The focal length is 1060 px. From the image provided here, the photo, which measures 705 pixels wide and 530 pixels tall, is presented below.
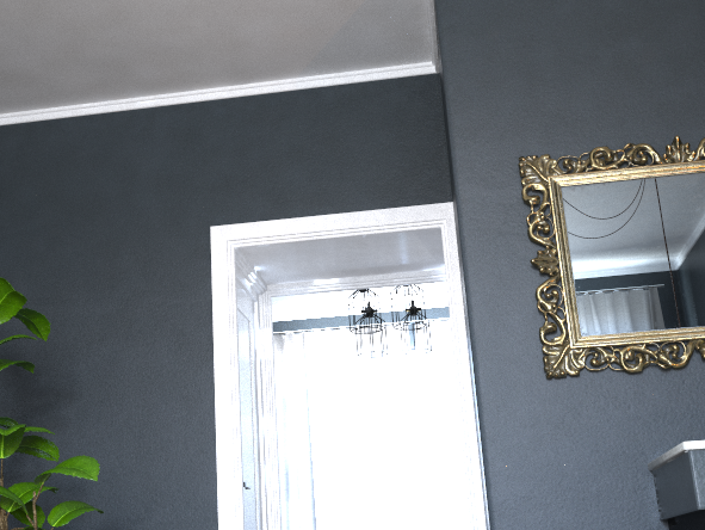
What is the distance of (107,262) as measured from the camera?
501 centimetres

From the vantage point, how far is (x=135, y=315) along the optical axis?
16.2 feet

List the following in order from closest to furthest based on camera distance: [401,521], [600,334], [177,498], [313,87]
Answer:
1. [600,334]
2. [177,498]
3. [313,87]
4. [401,521]

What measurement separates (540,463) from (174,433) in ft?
6.31

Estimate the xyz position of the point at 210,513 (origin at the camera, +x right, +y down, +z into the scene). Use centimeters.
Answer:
(-62, 109, 464)

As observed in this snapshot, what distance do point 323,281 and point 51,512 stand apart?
244 cm

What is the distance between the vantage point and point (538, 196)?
11.9 ft

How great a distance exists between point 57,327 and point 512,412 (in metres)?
2.41

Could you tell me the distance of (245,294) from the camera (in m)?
5.53

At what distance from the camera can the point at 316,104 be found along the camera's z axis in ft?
16.8

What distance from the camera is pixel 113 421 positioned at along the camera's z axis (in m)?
4.80

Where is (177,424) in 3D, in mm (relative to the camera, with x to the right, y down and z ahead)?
(-793, 720, 4764)

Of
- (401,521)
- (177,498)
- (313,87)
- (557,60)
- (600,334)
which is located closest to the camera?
(600,334)

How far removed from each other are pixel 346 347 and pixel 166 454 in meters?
4.73

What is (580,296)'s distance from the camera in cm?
355

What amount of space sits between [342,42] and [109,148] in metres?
1.30

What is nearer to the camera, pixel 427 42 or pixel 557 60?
pixel 557 60

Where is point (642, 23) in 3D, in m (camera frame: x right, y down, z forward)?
(1.03, -0.86, 3.81)

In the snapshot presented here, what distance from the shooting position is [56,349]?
16.2 ft

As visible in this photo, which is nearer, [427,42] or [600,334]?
[600,334]

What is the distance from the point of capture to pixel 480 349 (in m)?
3.56

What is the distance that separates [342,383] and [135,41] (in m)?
5.20

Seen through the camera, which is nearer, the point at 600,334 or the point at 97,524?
the point at 600,334
